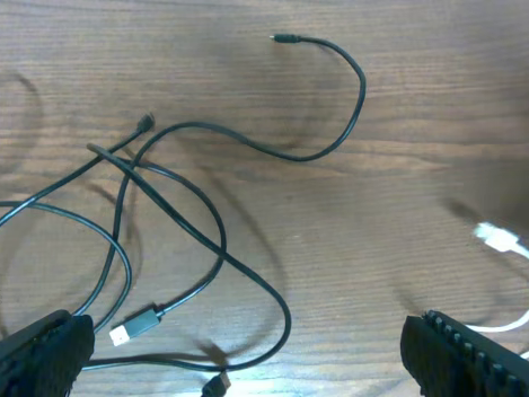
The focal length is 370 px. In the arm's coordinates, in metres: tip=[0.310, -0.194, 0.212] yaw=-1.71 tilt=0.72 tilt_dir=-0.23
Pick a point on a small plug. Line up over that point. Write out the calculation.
Small plug: at (146, 319)
Where the gripper would land: (225, 310)
Offset right in the picture ≈ -0.065 m
Offset up in the picture ≈ -0.008 m
Picture right, in the arm's axes = (cos(yaw), sin(yaw)) = (cos(-1.71), sin(-1.71)) = (-0.139, -0.990)
Picture up, in the arm's axes = (-sin(yaw), cos(yaw)) = (0.990, -0.139)
Move = offset right · picture right + offset up · picture up = -0.065 · (-0.139, -0.990) + (-0.008) · (0.990, -0.139) = (0.001, 0.065) m
Goal = tip + move = (0.310, -0.194) + (0.001, 0.065) = (0.311, -0.129) m
Length of the move = √(0.001² + 0.065²) = 0.065 m
Lined up already (within 0.02 m)? 0.065 ≥ 0.02, so no
